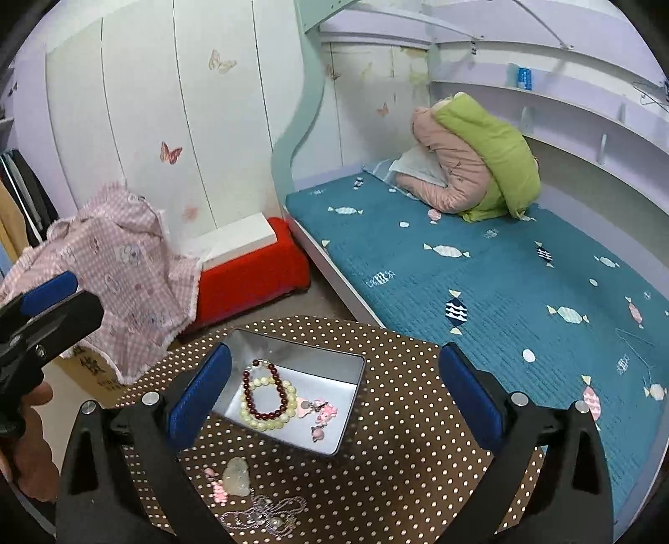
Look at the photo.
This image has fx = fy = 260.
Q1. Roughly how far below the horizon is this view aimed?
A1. 39 deg

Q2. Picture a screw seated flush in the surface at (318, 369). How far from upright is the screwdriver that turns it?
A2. 88 deg

